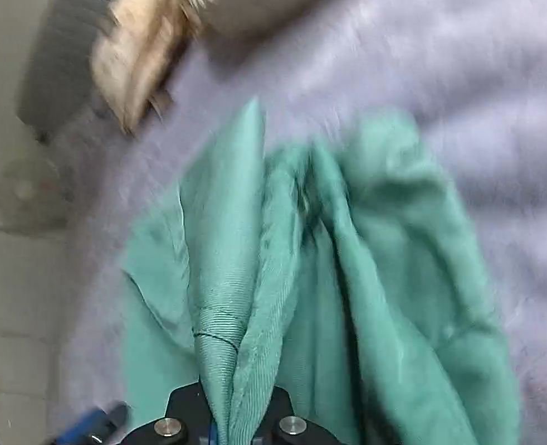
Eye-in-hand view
1. distance camera point (x=239, y=277)
Give it in millimetres.
118
2. Guess how far the green garment located at (x=335, y=283) is from the lens. Give it in millimetres.
154
3. What's the distance from my viewpoint to point (x=360, y=2), in millimetres?
248
4. Less than 200 mm from the camera: is that where point (x=439, y=434) is? Reply YES or NO.
YES
5. checking depth order, point (x=247, y=130) or point (x=462, y=417) nearer the camera?
point (x=462, y=417)
6. Is it the case that point (x=273, y=409) lies farther from the camera than point (x=460, y=88)? Reply YES or NO.
NO
7. Next, the distance between the green garment located at (x=335, y=283) and point (x=460, y=88). Give it in millimetres.
128
8. Measure the straight-line distance from point (x=273, y=409) to point (x=439, y=434). Give it in millimetres.
66
